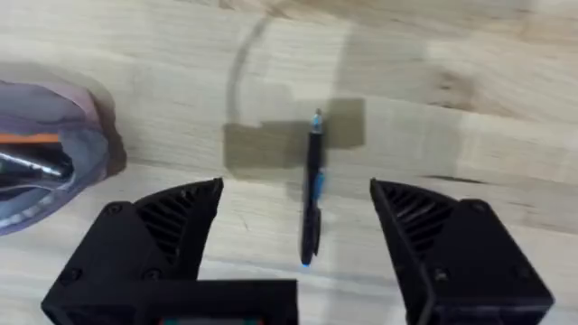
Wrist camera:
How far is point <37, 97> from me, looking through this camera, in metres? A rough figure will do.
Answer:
0.23m.
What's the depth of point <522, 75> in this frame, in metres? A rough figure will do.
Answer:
About 0.25m.
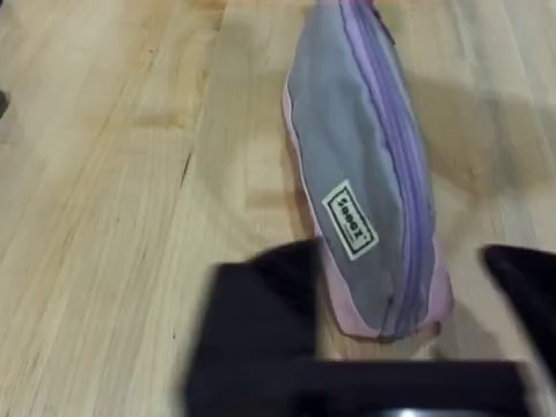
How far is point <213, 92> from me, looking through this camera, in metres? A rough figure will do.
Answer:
0.33m.
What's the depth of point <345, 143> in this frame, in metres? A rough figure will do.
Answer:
About 0.22m.
